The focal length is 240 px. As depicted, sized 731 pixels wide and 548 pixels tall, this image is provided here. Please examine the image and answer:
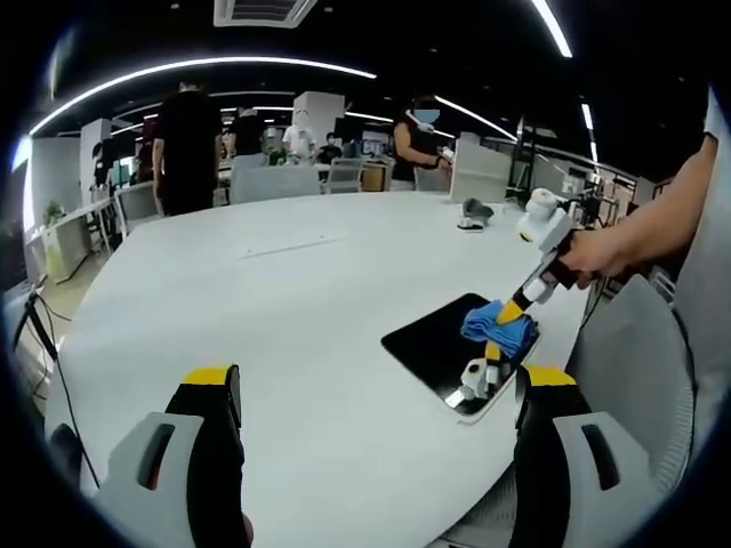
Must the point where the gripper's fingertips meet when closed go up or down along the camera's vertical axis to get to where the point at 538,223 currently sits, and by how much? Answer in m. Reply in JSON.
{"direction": "up", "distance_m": 0.116}

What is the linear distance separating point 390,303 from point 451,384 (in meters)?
0.182

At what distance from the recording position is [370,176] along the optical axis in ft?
14.622

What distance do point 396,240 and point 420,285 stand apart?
0.253 metres

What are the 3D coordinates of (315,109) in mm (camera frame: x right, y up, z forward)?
(-1593, 4395, 5263)

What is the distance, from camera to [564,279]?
24.3 centimetres

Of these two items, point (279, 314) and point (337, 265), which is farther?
point (337, 265)

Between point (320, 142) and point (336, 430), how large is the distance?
681.2 cm

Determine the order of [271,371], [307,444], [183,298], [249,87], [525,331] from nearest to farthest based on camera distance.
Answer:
[307,444], [271,371], [525,331], [183,298], [249,87]

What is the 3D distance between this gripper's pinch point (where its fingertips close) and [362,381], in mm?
154

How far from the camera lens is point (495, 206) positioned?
1466 mm

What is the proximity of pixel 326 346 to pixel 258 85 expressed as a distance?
21.986 ft

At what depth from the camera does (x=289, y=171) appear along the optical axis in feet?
3.745

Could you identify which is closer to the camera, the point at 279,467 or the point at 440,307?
the point at 279,467

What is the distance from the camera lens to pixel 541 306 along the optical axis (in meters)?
0.416

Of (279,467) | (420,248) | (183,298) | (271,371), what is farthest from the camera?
(420,248)

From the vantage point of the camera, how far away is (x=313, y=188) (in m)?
1.244

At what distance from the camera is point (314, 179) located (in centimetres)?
123.3

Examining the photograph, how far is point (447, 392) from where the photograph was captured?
0.244m

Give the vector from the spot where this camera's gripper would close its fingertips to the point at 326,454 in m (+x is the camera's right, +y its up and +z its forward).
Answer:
(-0.043, -0.117, 0.049)

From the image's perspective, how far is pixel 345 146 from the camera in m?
3.927

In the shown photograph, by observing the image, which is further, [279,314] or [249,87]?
[249,87]

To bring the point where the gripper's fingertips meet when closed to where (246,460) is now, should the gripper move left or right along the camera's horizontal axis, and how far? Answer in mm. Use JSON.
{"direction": "left", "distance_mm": 118}

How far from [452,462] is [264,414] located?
0.195 meters

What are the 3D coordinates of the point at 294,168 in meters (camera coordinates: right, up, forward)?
(-0.432, 0.557, 1.154)

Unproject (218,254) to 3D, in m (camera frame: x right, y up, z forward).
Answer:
(-0.405, 0.049, 0.531)

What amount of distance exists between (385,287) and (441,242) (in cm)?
32.4
